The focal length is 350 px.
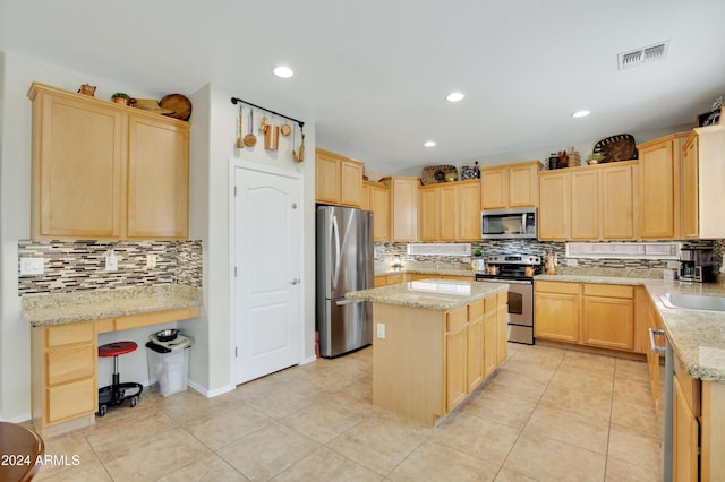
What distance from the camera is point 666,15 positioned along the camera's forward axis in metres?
2.07

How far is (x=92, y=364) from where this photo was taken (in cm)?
248

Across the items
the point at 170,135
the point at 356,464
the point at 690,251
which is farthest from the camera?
the point at 690,251

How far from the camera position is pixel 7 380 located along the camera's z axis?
2.50m

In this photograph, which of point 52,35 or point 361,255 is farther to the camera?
point 361,255

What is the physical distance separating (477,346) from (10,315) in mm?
3506

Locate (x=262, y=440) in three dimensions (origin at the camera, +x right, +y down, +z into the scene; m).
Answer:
(-0.66, 1.31, 2.32)

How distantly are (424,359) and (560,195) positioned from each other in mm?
3308

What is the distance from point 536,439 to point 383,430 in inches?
39.7

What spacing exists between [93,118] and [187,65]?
81cm

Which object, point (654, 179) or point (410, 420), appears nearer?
point (410, 420)

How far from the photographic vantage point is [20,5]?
2.00 metres

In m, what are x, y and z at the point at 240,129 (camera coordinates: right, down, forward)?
(-1.09, -1.00, 3.15)

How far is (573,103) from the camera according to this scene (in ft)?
11.1

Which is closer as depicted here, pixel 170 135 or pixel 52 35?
pixel 52 35

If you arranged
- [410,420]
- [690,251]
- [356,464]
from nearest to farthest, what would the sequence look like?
1. [356,464]
2. [410,420]
3. [690,251]

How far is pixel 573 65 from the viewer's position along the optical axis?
266 cm

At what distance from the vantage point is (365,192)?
524 cm

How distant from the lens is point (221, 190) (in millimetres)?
3033

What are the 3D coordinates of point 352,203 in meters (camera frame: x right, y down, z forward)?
(-0.13, -0.50, 4.65)

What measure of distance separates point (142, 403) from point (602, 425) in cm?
349

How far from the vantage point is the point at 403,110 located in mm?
3588

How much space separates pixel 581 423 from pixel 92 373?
3.48 metres
